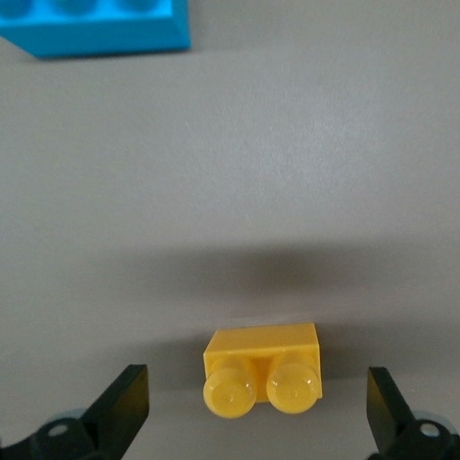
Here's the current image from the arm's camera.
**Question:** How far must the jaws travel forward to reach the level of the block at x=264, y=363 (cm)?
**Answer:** 3.5cm

